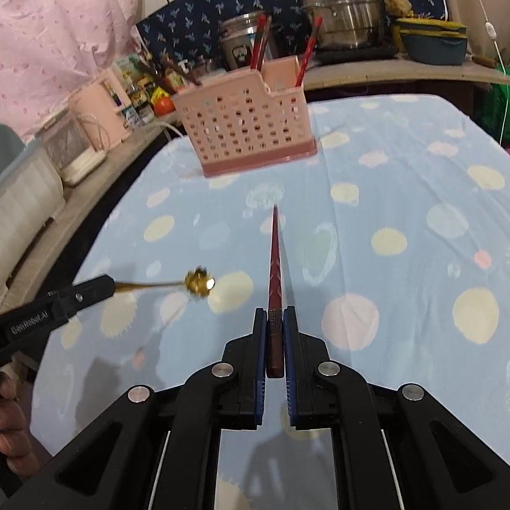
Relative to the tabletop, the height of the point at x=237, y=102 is 10.3 centimetres.
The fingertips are 7.7 centimetres off the tabletop.
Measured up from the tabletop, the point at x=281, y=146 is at 2.1 centimetres.
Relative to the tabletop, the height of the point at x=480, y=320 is 0.0 centimetres.
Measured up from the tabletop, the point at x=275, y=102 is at 8.8 centimetres.
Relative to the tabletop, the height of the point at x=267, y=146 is 2.6 centimetres.
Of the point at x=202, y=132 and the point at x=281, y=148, the point at x=202, y=132 is higher.
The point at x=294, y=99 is 8.5 centimetres above the tabletop.
